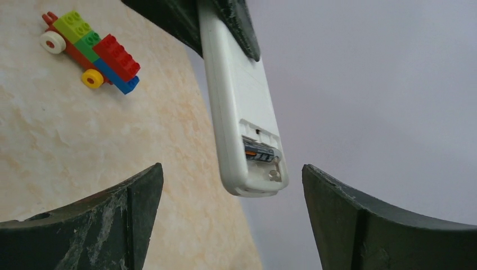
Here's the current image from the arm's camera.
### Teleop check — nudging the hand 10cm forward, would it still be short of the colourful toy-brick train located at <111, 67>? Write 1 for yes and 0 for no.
1

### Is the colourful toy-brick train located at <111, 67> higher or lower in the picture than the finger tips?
higher

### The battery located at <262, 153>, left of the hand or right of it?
right

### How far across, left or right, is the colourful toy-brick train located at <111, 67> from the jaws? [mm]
185 to the left

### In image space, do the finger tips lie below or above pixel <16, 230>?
above

